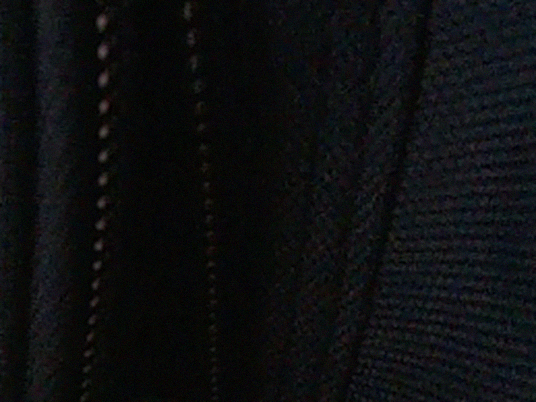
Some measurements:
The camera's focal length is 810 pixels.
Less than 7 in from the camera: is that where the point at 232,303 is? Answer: Yes.
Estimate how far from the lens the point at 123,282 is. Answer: 2.7 in.
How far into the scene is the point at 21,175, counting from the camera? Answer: 2.4 in.
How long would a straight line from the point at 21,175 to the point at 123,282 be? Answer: 0.5 in.
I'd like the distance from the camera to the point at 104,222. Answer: 2.6 in.
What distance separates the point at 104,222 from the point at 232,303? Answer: 0.6 in.
